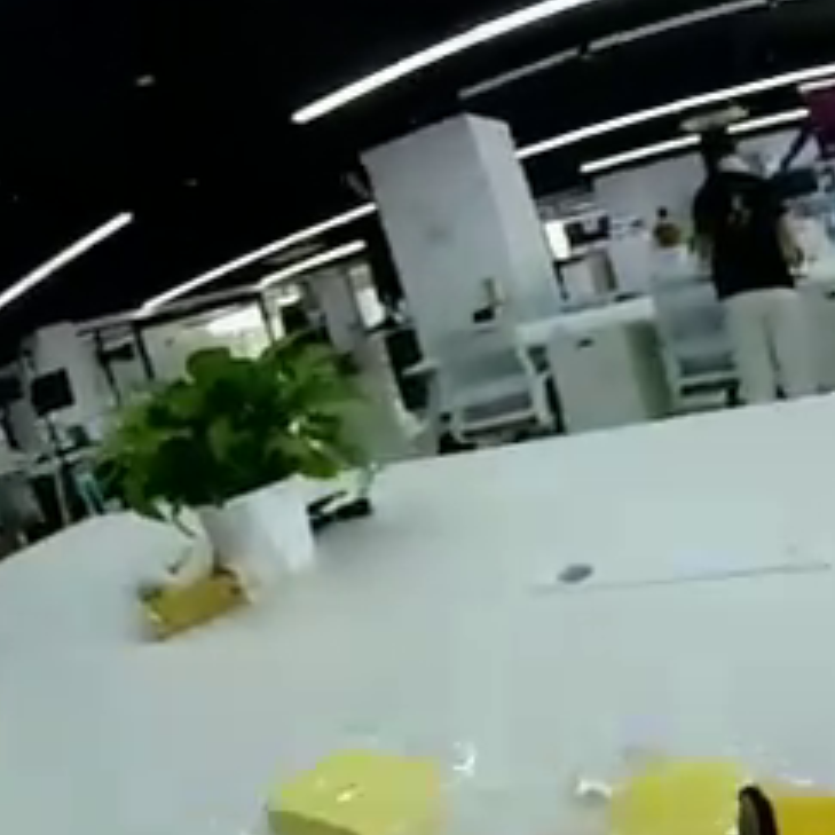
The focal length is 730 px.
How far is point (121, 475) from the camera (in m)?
1.015
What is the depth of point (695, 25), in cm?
445.7
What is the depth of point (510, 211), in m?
5.922
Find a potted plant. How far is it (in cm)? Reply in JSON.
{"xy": [211, 451], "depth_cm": 87.8}
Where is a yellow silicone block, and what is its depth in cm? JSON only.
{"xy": [348, 822], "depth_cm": 37.5}
